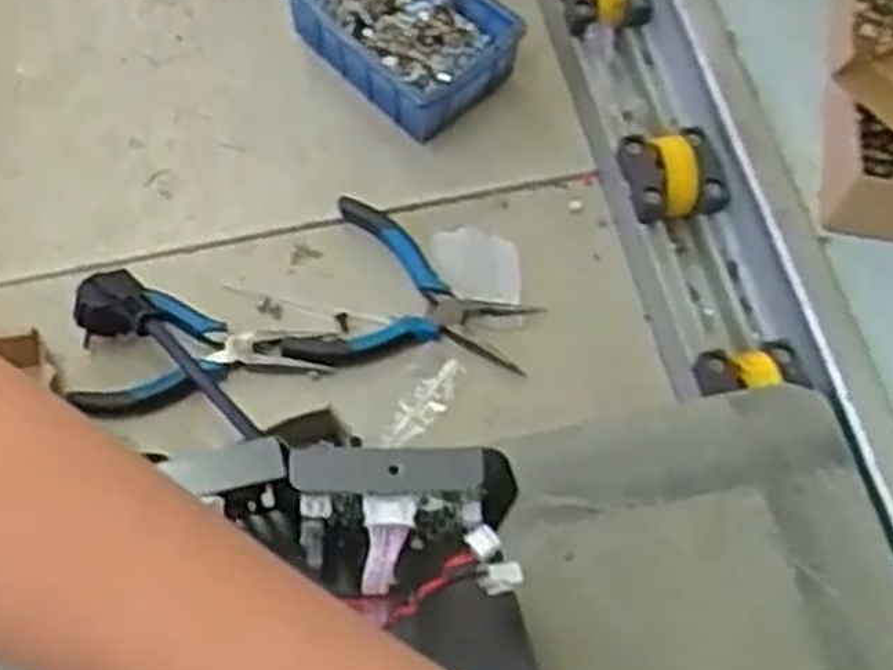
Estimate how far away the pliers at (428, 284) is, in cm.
66.4
